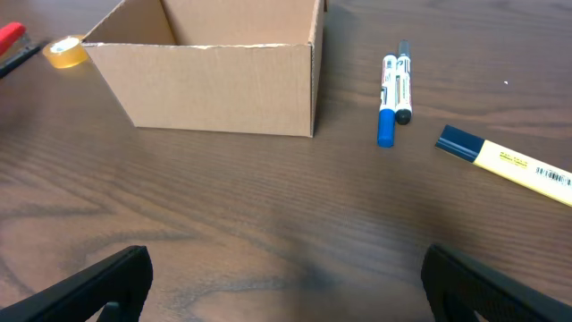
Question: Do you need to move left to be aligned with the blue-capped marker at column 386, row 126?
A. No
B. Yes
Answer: A

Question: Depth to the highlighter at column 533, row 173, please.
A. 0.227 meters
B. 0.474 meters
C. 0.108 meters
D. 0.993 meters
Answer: A

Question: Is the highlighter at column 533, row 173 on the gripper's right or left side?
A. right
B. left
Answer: A

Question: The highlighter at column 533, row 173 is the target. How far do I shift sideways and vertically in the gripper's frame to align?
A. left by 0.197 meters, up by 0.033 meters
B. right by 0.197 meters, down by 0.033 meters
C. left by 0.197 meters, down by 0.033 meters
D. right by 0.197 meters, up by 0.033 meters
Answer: B

